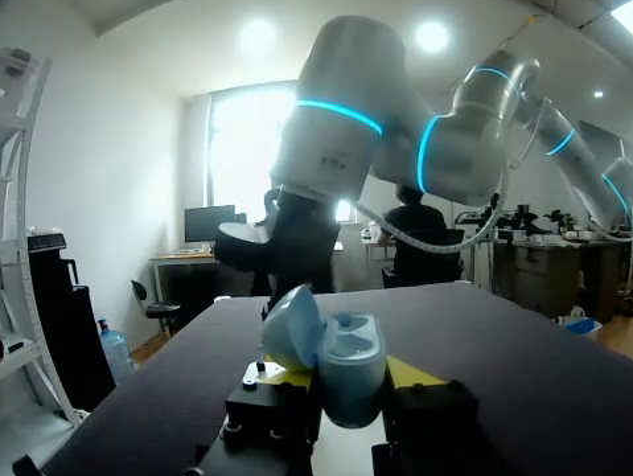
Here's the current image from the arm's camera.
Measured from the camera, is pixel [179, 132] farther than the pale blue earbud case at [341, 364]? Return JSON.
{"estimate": true}
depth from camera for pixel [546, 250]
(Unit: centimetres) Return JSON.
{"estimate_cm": 124.5}
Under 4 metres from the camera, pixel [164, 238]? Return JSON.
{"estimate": true}
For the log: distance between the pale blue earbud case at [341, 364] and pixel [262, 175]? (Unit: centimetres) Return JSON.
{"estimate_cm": 281.2}
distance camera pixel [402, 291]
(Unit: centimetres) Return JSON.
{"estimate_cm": 65.6}
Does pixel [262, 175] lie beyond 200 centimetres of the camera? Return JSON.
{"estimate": true}
